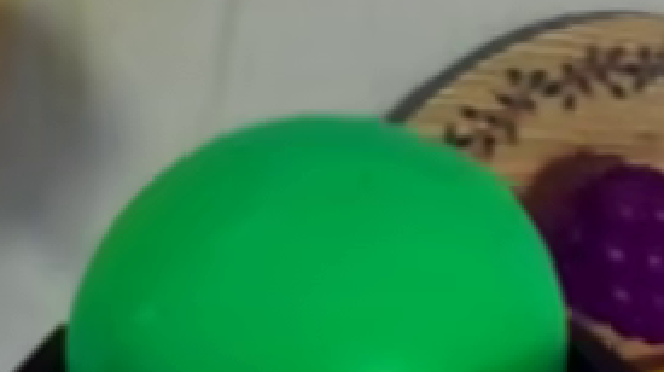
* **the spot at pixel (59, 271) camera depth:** 350 millimeters
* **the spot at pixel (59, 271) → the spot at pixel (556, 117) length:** 211 millimeters
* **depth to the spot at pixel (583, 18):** 389 millimeters
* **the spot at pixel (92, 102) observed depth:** 349 millimeters
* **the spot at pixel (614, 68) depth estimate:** 386 millimeters
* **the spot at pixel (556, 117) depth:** 382 millimeters
